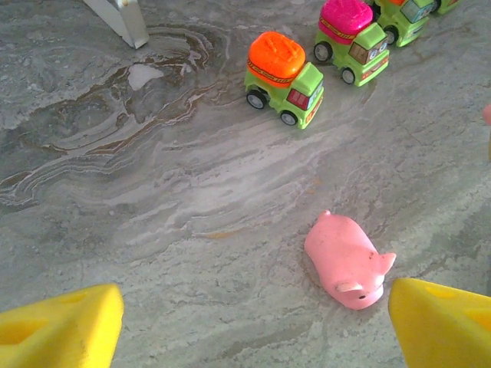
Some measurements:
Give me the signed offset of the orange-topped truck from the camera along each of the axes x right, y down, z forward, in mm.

(20, -56, 164)

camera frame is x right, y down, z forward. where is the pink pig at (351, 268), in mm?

(47, 39, 137)

